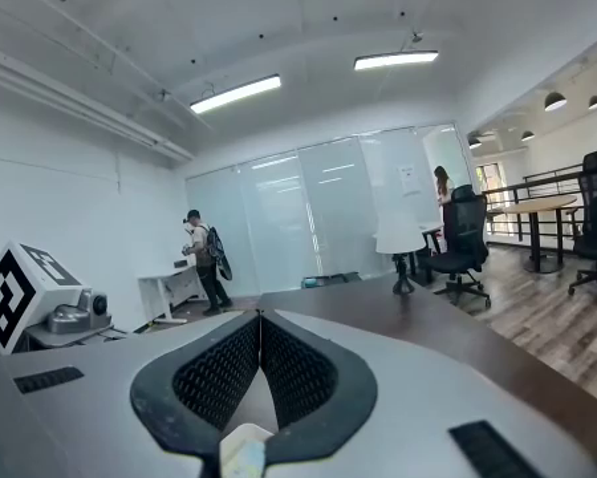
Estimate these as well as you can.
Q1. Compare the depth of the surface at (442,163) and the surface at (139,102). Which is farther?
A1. I think the surface at (442,163).

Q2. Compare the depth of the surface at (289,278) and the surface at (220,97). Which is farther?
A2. I think the surface at (289,278).

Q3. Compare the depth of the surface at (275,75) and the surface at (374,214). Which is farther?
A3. I think the surface at (374,214).

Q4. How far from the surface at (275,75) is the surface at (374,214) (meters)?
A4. roughly 2.51 m

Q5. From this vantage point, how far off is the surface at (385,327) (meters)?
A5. About 0.65 m.

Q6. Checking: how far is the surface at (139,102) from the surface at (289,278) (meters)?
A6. Just about 3.88 m.

